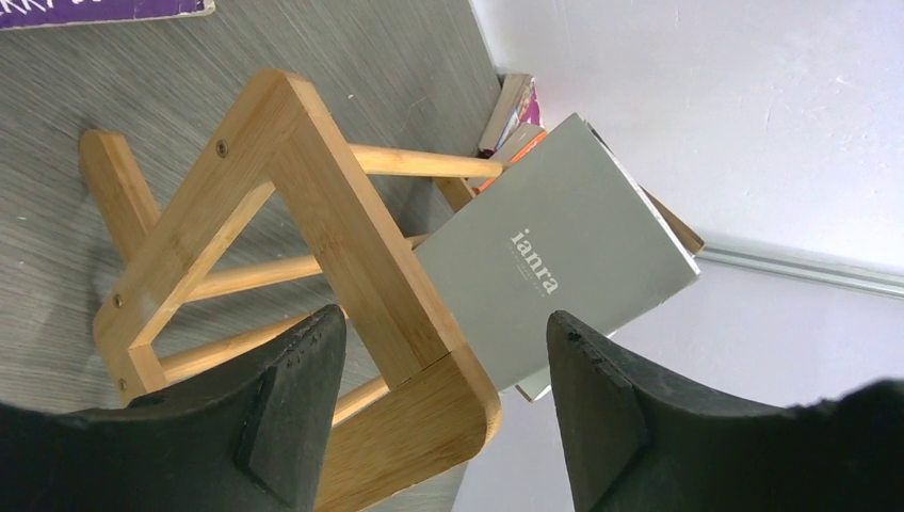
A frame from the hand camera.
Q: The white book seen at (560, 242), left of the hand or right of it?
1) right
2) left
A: 1
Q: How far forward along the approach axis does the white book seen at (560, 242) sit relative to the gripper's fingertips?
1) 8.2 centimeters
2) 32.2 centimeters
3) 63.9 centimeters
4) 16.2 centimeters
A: 4
